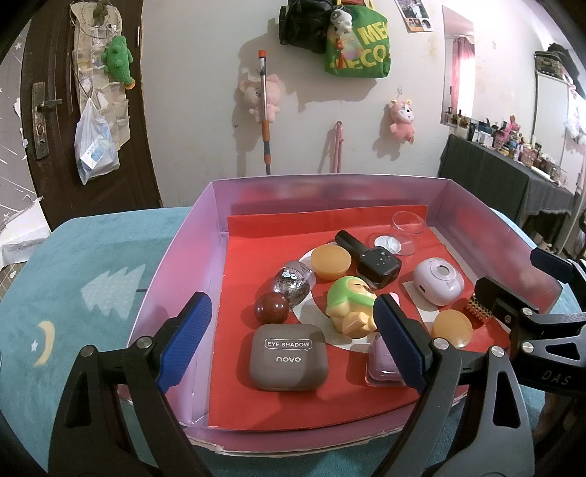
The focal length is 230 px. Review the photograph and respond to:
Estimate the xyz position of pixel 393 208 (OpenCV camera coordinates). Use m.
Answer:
(0.128, -0.031, 0.260)

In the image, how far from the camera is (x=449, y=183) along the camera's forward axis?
0.822 feet

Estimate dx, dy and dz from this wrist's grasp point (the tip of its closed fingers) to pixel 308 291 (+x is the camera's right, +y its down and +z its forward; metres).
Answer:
(0.014, 0.011, 0.047)

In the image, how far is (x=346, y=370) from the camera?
13.1 centimetres

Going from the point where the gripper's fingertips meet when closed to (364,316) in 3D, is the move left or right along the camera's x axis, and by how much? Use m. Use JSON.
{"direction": "right", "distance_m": 0.049}

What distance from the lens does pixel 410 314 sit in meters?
0.17

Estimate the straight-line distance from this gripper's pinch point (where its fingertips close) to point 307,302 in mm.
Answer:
60

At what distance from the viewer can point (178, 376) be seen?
6.7 cm

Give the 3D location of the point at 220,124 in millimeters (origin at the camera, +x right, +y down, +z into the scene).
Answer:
(-366, -573, 1041)

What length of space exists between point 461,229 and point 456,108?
1397 mm

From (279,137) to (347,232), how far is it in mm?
1015

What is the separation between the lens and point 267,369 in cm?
11.6

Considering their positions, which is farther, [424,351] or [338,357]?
[338,357]

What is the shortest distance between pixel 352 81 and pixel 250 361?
1.25m

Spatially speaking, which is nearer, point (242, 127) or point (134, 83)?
point (134, 83)

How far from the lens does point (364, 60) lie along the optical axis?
75.7cm

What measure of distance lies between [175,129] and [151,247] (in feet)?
3.52

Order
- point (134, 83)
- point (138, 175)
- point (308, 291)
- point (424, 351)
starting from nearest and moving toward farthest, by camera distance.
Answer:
point (424, 351) < point (308, 291) < point (134, 83) < point (138, 175)

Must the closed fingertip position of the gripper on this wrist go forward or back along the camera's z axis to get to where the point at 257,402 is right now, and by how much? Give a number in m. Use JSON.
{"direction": "back", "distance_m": 0.019}

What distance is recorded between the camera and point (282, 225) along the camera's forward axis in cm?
25.2

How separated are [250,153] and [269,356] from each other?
45.93 inches

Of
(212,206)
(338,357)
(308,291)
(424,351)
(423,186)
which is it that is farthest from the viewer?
(423,186)

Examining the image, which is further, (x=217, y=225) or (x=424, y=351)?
(x=217, y=225)

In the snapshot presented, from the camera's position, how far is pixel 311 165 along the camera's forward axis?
47.79 inches

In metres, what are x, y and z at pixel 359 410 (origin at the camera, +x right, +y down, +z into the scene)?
(0.042, 0.109, 0.104)

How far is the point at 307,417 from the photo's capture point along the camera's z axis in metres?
0.10

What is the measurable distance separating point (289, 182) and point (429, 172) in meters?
1.43
